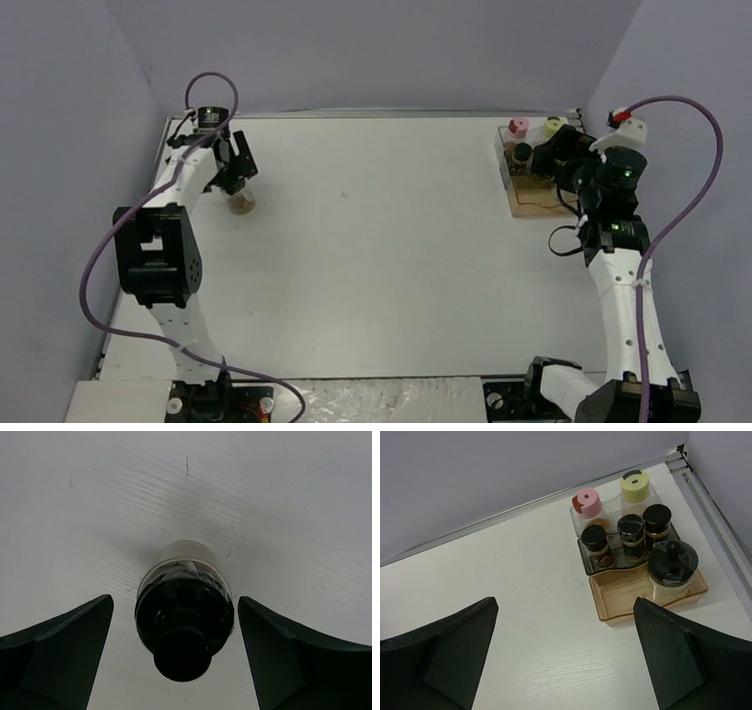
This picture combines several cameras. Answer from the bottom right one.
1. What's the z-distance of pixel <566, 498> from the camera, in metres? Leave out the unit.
0.562
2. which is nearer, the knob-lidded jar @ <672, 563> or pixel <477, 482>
knob-lidded jar @ <672, 563>
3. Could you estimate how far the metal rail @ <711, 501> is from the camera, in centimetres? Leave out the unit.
46.1
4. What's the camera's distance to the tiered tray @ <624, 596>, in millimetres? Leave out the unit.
412
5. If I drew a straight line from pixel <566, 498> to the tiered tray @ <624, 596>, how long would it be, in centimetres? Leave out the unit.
28.7
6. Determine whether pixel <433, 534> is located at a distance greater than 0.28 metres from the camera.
Yes
